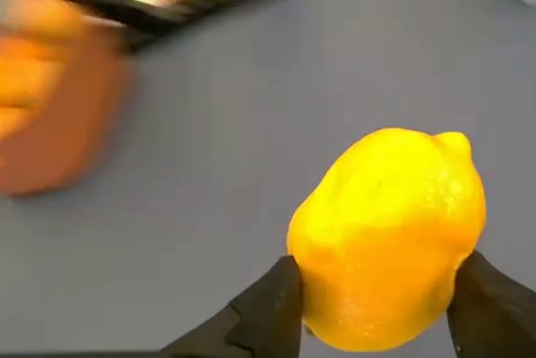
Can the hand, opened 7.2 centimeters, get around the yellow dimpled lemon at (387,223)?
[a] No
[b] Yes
b
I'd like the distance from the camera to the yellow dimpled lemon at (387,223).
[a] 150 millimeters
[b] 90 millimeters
b
